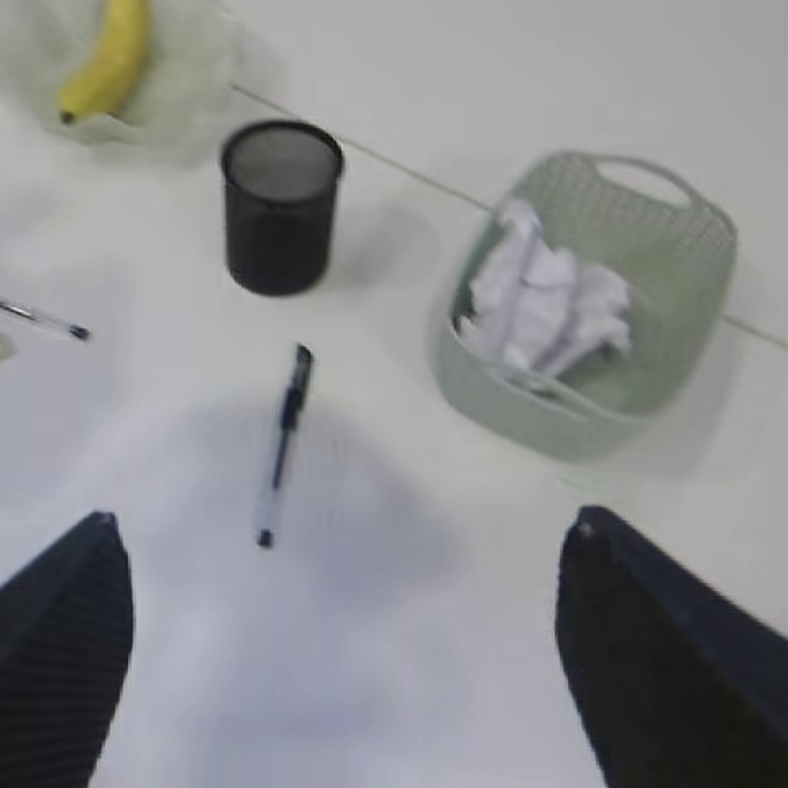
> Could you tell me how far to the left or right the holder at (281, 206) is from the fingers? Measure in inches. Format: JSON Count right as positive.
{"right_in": -1.2}
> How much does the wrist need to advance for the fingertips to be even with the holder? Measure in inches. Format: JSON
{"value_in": 16.1}
